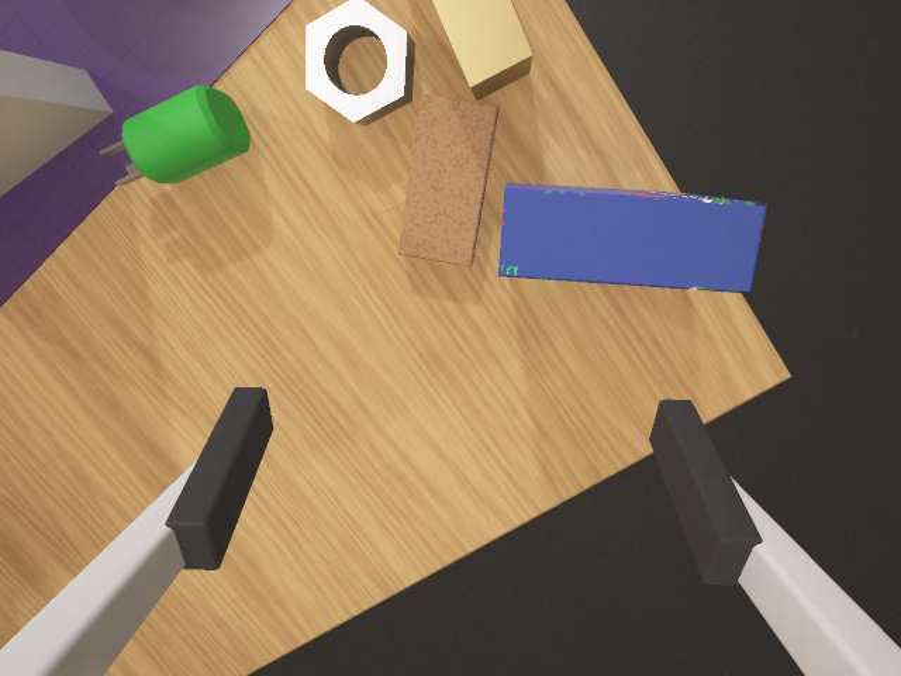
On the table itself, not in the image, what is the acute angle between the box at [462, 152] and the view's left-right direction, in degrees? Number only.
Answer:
81
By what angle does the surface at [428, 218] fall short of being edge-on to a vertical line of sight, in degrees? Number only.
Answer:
90
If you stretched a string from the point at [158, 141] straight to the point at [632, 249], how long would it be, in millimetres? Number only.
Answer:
181
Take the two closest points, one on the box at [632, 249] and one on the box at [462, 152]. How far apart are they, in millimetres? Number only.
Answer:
8
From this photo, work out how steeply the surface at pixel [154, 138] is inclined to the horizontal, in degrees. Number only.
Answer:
1
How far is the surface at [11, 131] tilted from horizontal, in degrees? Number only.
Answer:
90
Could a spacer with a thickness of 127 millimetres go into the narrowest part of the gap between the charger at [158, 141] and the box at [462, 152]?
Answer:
no
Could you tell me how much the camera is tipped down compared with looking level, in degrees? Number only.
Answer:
74
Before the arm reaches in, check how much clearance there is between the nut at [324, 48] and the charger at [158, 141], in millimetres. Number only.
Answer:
34
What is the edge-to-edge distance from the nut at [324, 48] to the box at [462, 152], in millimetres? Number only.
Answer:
5
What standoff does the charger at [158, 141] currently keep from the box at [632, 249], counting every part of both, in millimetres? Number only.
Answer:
108
